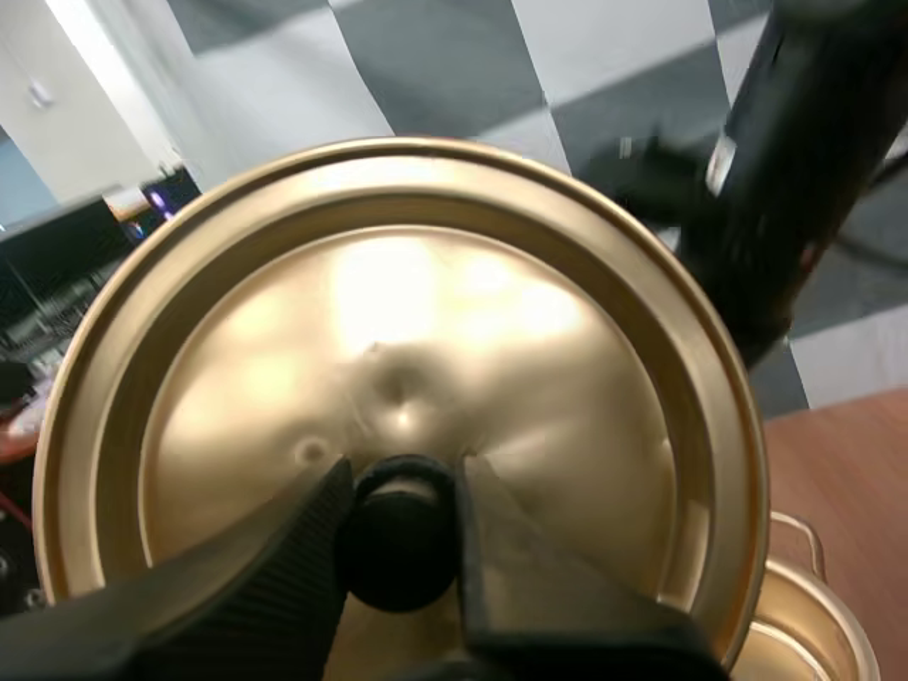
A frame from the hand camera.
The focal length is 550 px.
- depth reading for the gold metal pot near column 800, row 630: 36.1 cm
